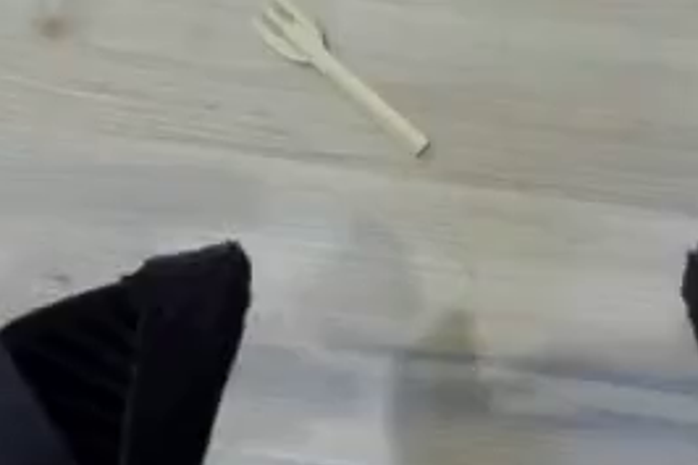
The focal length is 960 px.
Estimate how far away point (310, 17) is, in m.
0.500
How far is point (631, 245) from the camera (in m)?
0.483
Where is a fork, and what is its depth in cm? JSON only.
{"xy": [342, 66], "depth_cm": 49.2}
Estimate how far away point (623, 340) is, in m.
0.476
